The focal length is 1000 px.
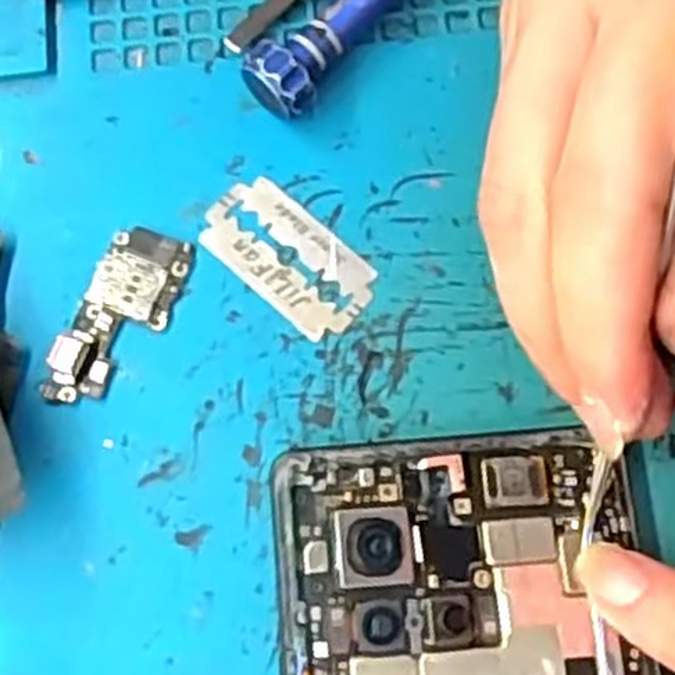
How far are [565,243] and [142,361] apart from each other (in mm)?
100

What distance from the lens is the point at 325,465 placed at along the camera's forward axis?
0.214 meters

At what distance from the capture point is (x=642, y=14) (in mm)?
166

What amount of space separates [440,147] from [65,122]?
3.57 inches

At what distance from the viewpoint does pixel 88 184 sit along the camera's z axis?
237 millimetres

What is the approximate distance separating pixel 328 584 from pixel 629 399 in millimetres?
73

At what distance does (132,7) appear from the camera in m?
0.248

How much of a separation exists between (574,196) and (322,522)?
0.283ft

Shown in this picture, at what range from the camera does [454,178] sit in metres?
0.236

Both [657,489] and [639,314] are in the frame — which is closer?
[639,314]

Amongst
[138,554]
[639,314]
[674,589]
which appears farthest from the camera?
[138,554]

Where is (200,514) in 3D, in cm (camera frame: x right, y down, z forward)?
(-3.0, 3.8, 21.9)

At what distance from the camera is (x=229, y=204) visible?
23.4 centimetres

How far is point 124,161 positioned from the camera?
0.238 m

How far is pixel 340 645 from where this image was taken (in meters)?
0.206

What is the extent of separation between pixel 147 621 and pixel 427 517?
0.063 meters

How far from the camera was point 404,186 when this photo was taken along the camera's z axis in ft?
0.773

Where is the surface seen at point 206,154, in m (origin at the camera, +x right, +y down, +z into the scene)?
(-0.031, -0.044, 0.238)

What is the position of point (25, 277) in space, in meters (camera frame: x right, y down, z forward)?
(-0.073, -0.014, 0.231)

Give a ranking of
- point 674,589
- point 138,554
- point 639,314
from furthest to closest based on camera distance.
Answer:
1. point 138,554
2. point 674,589
3. point 639,314

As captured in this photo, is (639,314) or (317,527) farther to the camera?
(317,527)

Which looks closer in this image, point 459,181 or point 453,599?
point 453,599

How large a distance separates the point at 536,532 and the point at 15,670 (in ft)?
0.369
